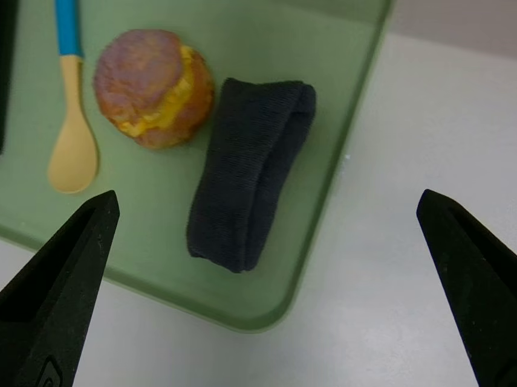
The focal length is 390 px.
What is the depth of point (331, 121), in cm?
26.8
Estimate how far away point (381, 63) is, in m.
0.263
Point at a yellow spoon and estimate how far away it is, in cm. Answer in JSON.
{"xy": [72, 169], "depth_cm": 30.3}
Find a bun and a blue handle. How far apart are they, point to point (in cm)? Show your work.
Bun: pixel (153, 82), depth ~ 23.6 cm
Blue handle: pixel (67, 28), depth ~ 28.9 cm
Difference across the image ~ 9.6 cm
Depth difference = 28.9 - 23.6 = 5.3 cm
Total distance = sqrt(difference across the image**2 + depth difference**2) = sqrt(9.6**2 + 5.3**2) = 11.0 cm
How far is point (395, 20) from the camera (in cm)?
26.1
